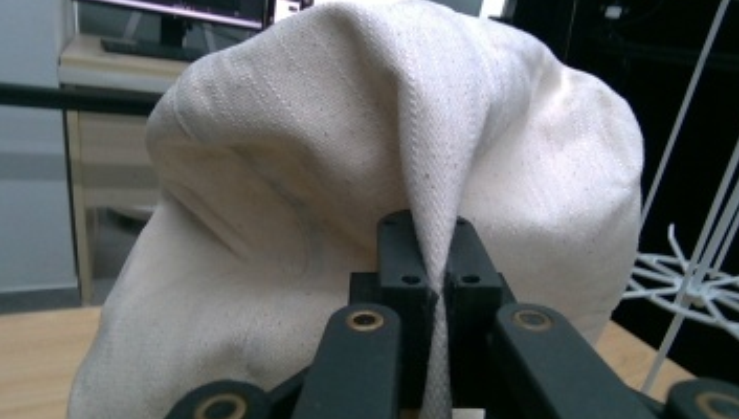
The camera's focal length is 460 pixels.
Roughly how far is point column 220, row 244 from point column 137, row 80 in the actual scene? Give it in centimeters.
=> 130 centimeters.
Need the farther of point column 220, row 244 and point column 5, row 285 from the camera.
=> Point column 5, row 285.
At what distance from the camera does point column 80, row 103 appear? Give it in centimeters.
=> 96 centimeters.
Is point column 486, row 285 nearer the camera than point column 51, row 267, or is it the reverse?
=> Point column 486, row 285.
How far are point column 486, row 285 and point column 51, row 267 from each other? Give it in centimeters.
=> 160 centimeters.
